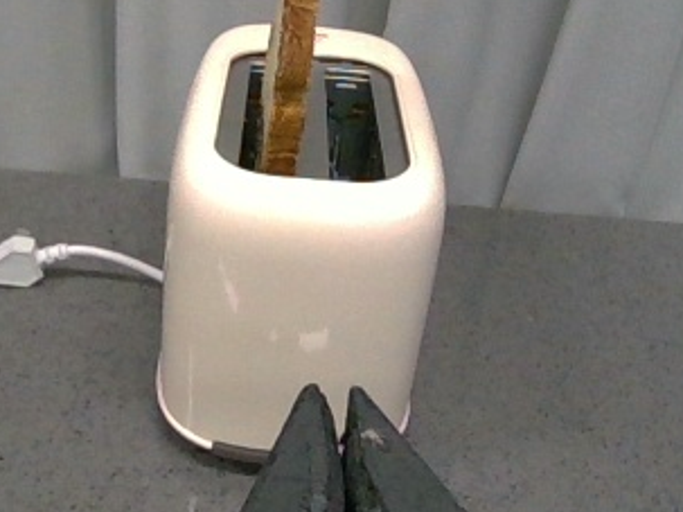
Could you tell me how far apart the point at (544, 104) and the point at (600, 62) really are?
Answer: 48 mm
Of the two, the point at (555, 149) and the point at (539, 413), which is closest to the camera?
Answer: the point at (539, 413)
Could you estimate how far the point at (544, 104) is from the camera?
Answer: 679 mm
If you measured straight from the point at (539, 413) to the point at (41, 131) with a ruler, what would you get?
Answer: 427 mm
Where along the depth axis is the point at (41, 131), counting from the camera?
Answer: 690 mm
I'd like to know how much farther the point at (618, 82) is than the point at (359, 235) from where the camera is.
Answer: 283 mm
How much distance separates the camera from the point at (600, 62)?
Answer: 660 mm
